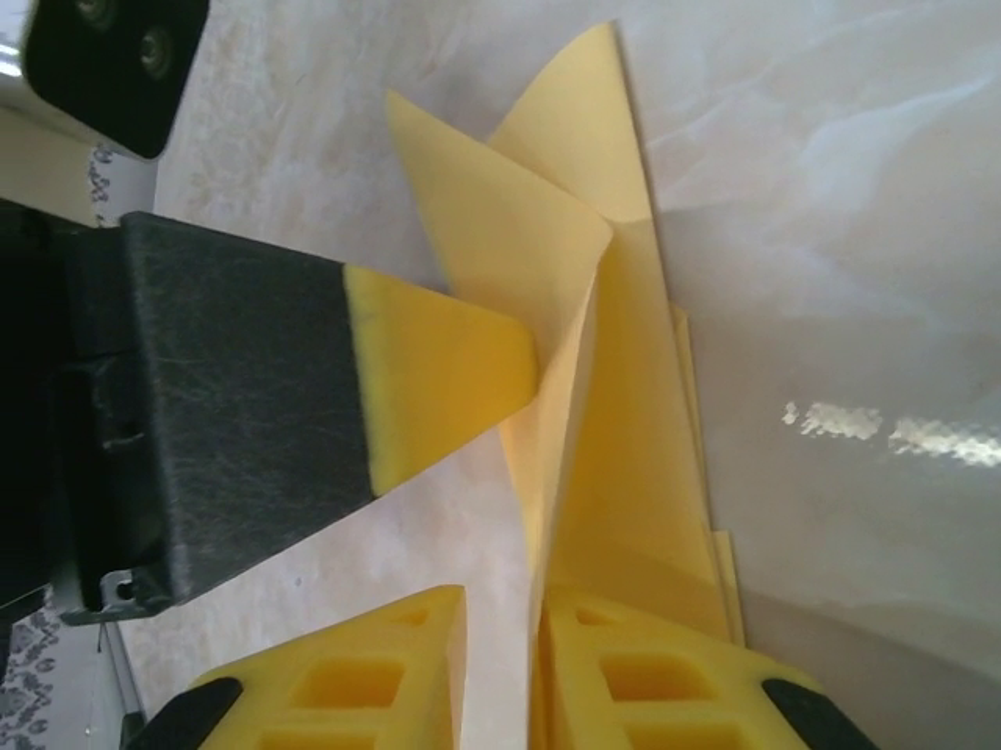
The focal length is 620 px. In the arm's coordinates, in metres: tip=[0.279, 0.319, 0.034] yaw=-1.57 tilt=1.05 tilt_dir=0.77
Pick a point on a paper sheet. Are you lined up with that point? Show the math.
Paper sheet: pixel (626, 438)
Spot straight below the gripper: (610, 599)
Error right in the image ≈ 0.006 m
Error up in the image ≈ 0.028 m
Image right, in the arm's axes = (cos(yaw), sin(yaw)) = (cos(-1.57), sin(-1.57)) = (0.001, -1.000)
Image up, in the arm's axes = (-sin(yaw), cos(yaw)) = (1.000, 0.001)
Move = error right × image right + error up × image up = 0.006 × (0.001, -1.000) + 0.028 × (1.000, 0.001) = (0.028, -0.006) m
Goal = tip + move = (0.279, 0.319) + (0.028, -0.006) = (0.307, 0.313) m
Distance to move = √(0.028² + (-0.006)²) = 0.029 m
Lined up (within 0.02 m)? 0.029 ≥ 0.02, so no
